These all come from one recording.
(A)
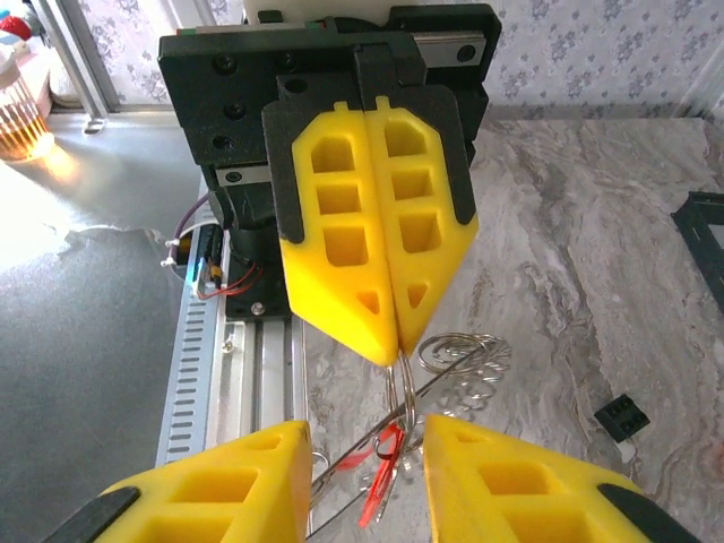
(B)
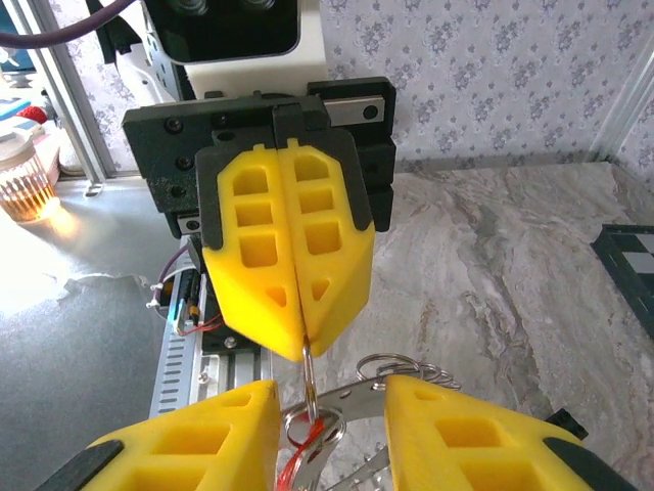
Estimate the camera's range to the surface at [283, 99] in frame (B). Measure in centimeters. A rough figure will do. ~15cm
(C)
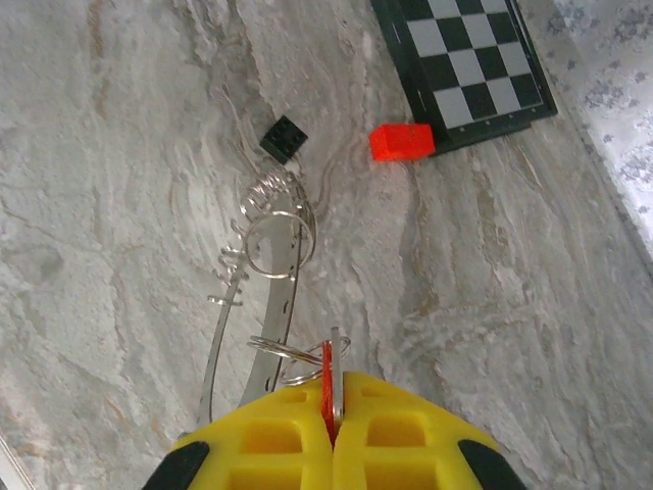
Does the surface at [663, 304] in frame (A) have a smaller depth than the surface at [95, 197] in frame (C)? no
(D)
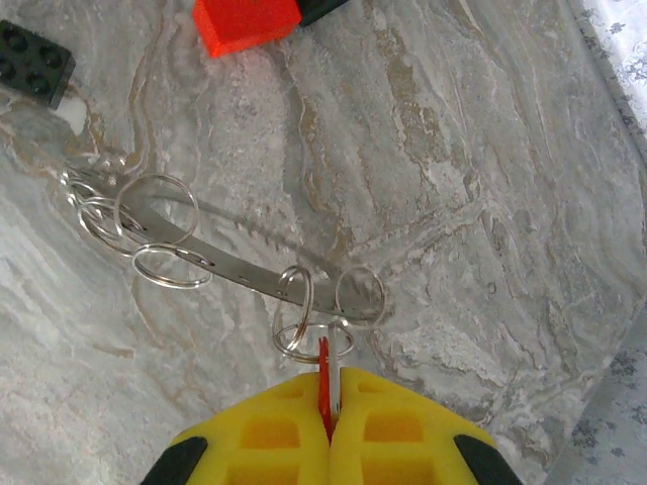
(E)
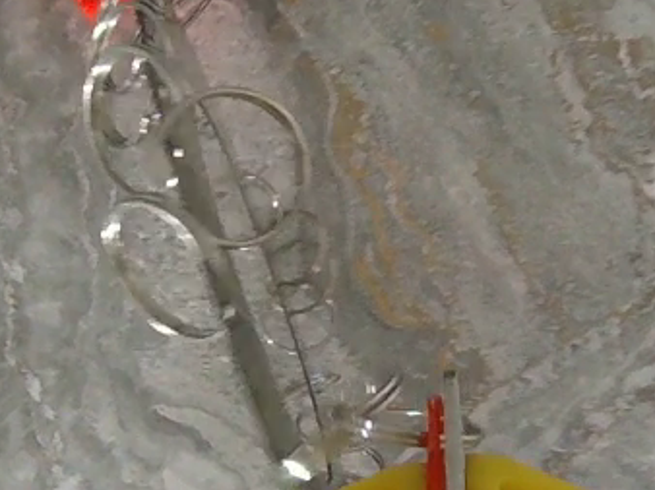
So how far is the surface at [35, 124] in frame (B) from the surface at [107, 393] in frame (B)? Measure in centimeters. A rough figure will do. ~63cm
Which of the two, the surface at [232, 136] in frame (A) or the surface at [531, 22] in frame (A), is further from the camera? the surface at [531, 22] in frame (A)
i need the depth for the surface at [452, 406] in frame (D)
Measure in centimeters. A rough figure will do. ~38cm
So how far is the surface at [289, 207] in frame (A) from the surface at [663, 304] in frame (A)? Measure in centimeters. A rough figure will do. ~55cm
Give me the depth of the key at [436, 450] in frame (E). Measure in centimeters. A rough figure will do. ~8cm
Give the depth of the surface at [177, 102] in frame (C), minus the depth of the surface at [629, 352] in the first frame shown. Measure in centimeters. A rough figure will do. -12cm
